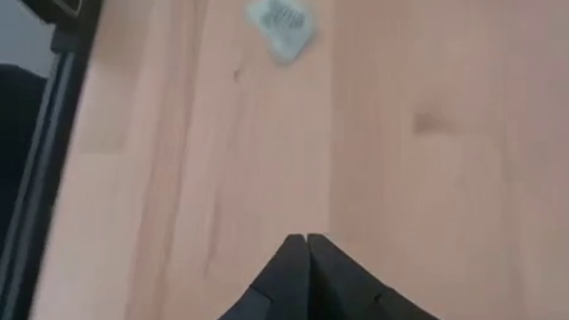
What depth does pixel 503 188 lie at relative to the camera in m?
0.228

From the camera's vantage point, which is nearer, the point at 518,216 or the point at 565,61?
the point at 518,216

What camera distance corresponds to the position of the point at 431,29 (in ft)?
0.893

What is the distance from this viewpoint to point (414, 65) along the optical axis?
26.5 cm

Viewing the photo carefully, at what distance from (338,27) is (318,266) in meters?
0.234

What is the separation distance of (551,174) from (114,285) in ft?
0.850

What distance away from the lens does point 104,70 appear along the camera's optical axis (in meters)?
0.314

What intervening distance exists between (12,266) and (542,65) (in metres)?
0.356

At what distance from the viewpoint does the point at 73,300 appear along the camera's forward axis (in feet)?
0.822

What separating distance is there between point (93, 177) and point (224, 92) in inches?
4.30

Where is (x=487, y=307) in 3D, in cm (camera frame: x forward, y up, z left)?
(20.7, -7.4, -10.1)

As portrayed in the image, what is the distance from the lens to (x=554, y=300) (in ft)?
0.668

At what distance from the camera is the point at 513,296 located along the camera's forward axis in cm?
20.7

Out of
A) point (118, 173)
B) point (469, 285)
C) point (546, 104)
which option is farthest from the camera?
point (118, 173)

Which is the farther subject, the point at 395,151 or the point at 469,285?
the point at 395,151

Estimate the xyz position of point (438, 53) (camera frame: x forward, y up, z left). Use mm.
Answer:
(265, 65, -95)

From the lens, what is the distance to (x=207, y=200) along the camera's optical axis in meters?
0.258

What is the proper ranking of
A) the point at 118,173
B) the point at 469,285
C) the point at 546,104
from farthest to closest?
the point at 118,173
the point at 546,104
the point at 469,285

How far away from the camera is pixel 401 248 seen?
226 millimetres

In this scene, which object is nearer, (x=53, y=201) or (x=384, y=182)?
(x=384, y=182)

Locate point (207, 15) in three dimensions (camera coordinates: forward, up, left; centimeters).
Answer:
(31.3, 10.7, 5.8)

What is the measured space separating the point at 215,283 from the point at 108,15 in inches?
9.31

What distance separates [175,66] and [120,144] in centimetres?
6.9
